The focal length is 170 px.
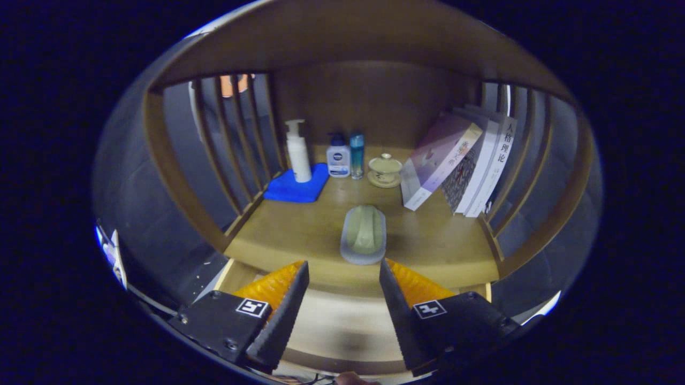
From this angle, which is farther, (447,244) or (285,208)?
(285,208)

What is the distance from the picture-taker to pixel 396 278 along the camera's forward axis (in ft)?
0.349

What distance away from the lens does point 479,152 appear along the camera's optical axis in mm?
225

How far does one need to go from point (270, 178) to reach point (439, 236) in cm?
42.1

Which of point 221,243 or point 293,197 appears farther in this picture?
point 293,197

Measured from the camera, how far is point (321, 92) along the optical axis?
13.11 inches

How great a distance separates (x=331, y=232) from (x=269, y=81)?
444 millimetres

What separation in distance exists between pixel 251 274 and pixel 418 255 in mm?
361

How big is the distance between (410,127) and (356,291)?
0.397 metres

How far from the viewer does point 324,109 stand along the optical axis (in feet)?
1.207

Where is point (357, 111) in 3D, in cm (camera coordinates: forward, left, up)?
(35.7, -2.4, 22.1)

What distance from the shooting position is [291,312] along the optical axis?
0.077 metres

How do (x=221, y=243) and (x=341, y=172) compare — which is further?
(x=341, y=172)

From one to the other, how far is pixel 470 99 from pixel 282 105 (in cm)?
46.7

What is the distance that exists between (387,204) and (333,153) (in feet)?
0.614

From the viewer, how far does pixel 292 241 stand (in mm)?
289

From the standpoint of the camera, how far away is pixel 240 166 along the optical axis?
0.998ft

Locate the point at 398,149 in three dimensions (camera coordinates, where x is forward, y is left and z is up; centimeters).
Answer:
(40.9, -13.0, 12.8)

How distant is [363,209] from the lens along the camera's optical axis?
277 millimetres

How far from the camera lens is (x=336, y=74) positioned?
0.293m

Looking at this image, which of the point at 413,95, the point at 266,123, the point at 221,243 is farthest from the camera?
the point at 266,123

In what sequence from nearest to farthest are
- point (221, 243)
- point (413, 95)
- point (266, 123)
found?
point (221, 243) → point (413, 95) → point (266, 123)

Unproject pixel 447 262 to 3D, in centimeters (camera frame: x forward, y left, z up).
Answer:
(23.3, -17.0, -13.3)
